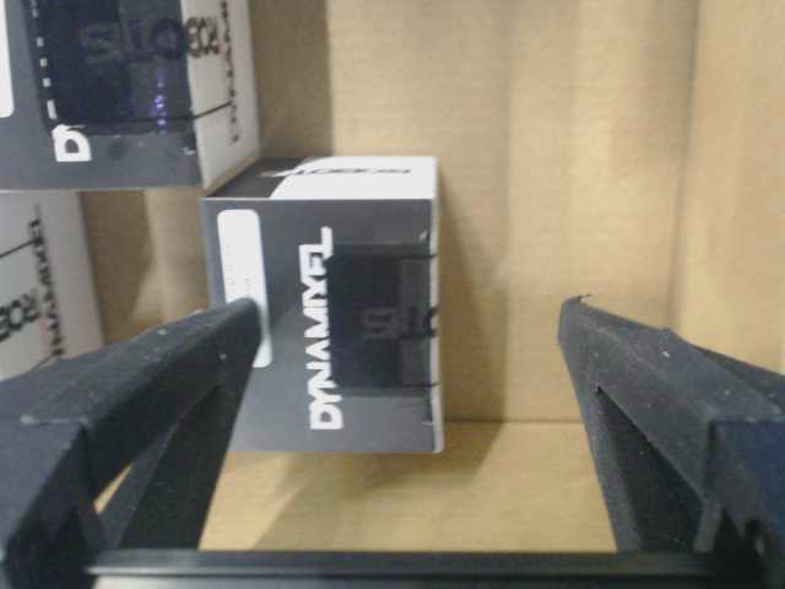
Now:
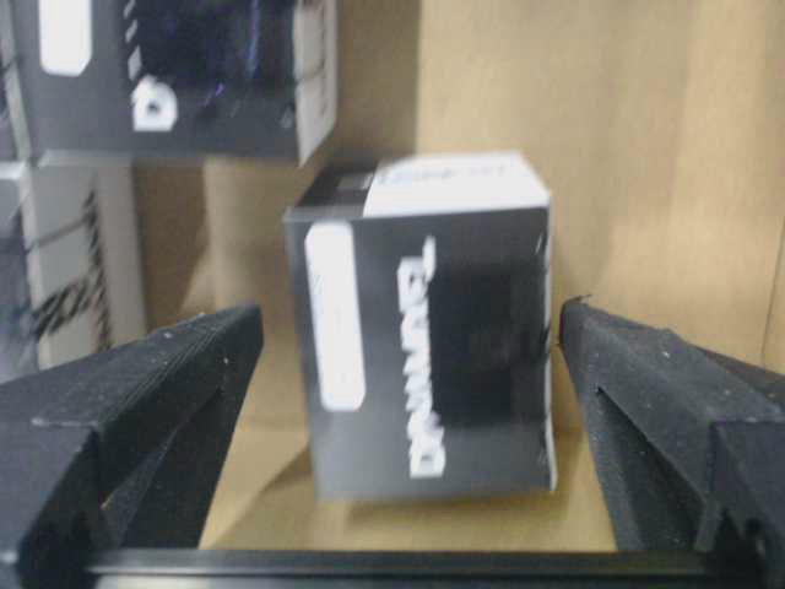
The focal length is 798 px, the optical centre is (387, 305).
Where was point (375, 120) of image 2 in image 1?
[295, 142]
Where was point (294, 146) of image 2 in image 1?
[198, 170]
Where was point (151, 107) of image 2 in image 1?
[70, 142]
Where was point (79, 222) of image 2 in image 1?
[25, 242]
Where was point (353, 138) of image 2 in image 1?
[277, 158]
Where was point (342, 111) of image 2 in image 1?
[265, 134]
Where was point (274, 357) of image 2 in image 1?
hidden
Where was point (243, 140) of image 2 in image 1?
[151, 168]
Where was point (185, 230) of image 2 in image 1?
[131, 246]
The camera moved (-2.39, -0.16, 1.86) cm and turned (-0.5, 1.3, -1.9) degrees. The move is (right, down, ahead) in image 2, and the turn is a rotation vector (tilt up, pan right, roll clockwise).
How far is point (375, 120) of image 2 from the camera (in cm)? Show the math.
Match in image 1: (295, 142)
Lens distortion: small
Without the rotation = (295, 142) rotated by (0.5, -1.3, 1.9) degrees = (282, 131)
Parallax in x = 282 − 375 = -93 px
Pixels from centre = 282 − 387 = -105 px
Depth = (focal length × move right − pixels from centre × move ahead) ÷ parallax = (798 × (-2.39) − (-105) × 1.86) ÷ (-93) = (-1907.22 − (-195.3)) ÷ (-93) = -1711.92 ÷ (-93) = 18.4 cm
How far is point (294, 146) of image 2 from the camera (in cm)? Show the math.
Match in image 1: (198, 170)
Lens distortion: small
Without the rotation = (198, 170) rotated by (0.5, -1.3, 1.9) degrees = (183, 156)
Parallax in x = 183 − 294 = -111 px
Pixels from centre = 183 − 387 = -204 px
Depth = (focal length × move right − pixels from centre × move ahead) ÷ parallax = (798 × (-2.39) − (-204) × 1.86) ÷ (-111) = (-1907.22 − (-379.44)) ÷ (-111) = -1527.78 ÷ (-111) = 13.8 cm
